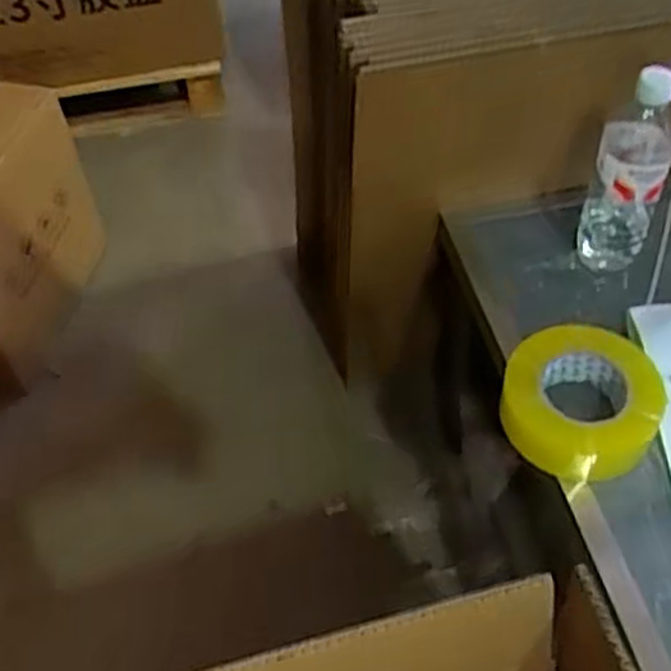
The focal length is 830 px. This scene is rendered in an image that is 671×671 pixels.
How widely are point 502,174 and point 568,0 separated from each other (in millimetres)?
190

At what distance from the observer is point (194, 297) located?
1.58 metres

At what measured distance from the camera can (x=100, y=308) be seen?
5.246ft

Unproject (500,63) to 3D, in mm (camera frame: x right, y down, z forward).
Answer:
(153, -253, 763)

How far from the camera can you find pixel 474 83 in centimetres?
79.1

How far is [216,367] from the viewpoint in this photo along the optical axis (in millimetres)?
1606

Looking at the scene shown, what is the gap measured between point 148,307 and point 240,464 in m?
0.45

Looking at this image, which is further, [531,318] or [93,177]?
[93,177]

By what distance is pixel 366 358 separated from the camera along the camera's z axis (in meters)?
1.26

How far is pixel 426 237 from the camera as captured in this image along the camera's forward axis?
1014 millimetres

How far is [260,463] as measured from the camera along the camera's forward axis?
51.03 inches

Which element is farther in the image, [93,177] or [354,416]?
[93,177]

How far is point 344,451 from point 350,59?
676 mm

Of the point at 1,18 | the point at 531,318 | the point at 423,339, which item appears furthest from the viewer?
the point at 1,18

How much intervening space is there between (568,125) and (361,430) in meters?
0.60

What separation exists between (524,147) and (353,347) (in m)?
0.47

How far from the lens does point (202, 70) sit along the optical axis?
165.4cm

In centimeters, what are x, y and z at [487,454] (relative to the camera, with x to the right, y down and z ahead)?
(19.5, 15.3, 106.6)

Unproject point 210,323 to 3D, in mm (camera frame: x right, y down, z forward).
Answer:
(-240, -22, 1586)

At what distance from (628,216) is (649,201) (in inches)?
1.62

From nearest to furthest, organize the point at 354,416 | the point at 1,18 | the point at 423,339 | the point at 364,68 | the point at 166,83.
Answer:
1. the point at 364,68
2. the point at 423,339
3. the point at 354,416
4. the point at 1,18
5. the point at 166,83

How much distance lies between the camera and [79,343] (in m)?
1.61

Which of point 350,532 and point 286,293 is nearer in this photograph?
point 350,532
